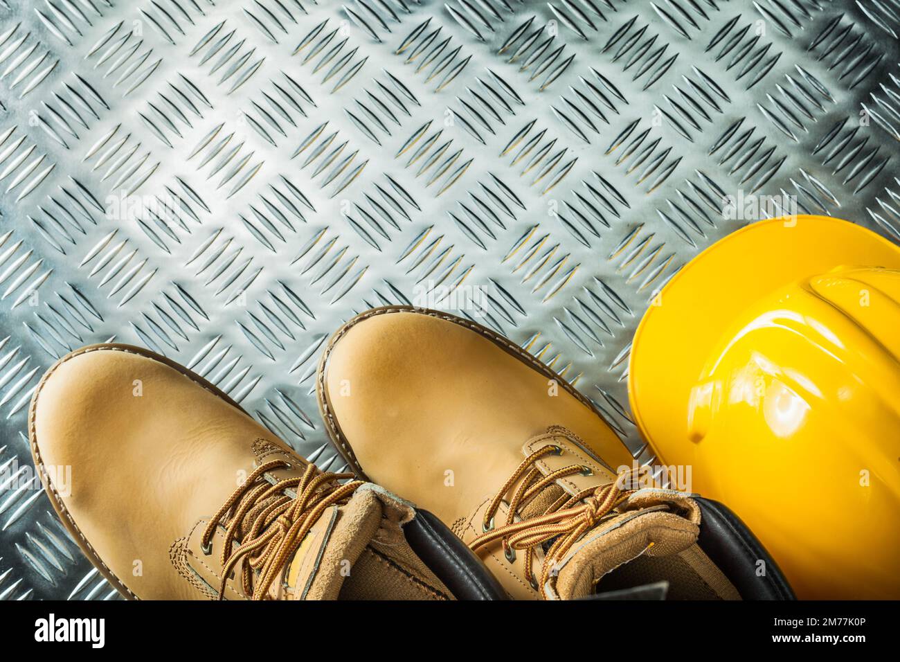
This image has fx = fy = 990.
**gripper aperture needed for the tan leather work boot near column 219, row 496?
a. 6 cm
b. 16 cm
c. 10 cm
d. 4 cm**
c. 10 cm

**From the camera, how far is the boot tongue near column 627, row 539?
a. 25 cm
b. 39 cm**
b. 39 cm

